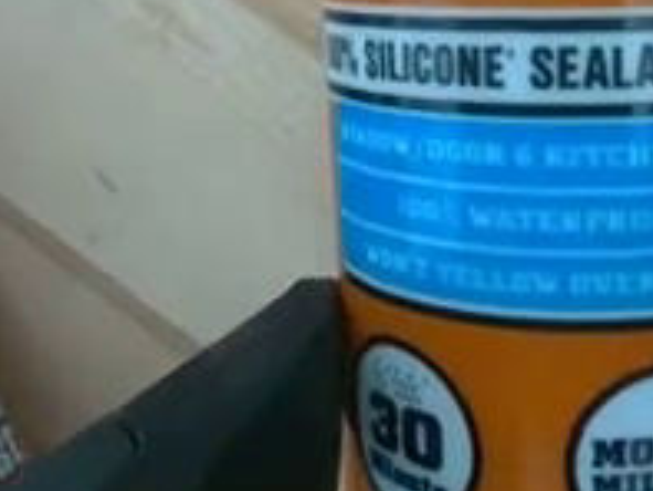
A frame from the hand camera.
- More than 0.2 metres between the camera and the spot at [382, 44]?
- No
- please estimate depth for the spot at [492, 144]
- The camera is 0.082 metres from the spot at [492, 144].
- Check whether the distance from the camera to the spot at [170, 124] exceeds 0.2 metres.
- No
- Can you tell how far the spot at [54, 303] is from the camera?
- 0.151 metres from the camera.
